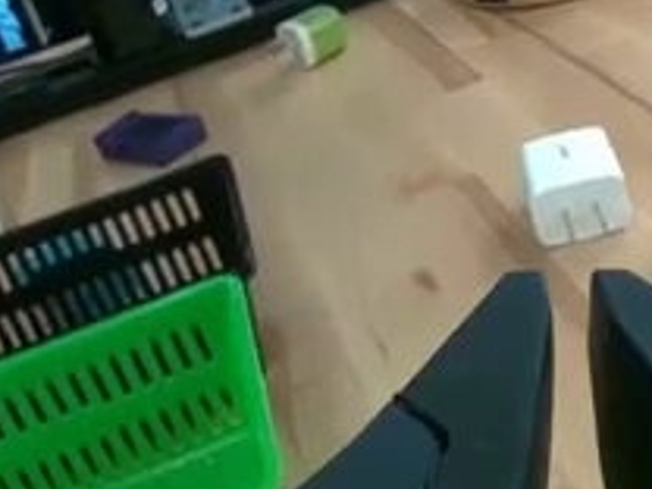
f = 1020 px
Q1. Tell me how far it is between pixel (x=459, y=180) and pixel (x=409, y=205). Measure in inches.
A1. 1.0

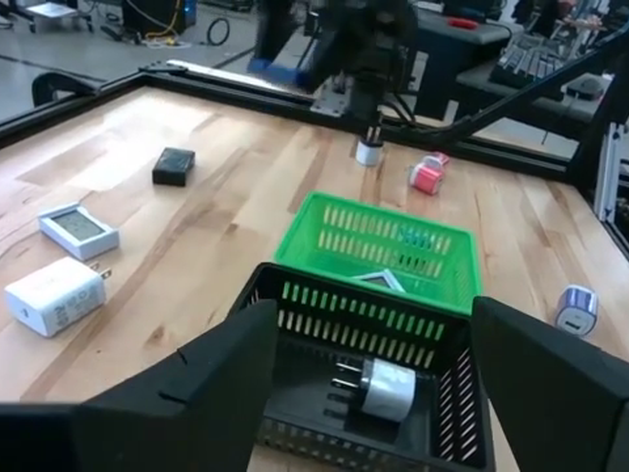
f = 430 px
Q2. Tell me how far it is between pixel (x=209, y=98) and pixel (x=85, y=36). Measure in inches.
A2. 157.7

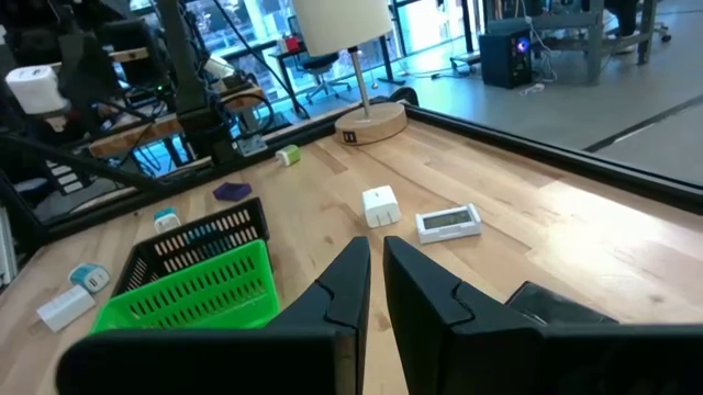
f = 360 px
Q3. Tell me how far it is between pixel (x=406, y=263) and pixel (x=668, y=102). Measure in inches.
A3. 120.8

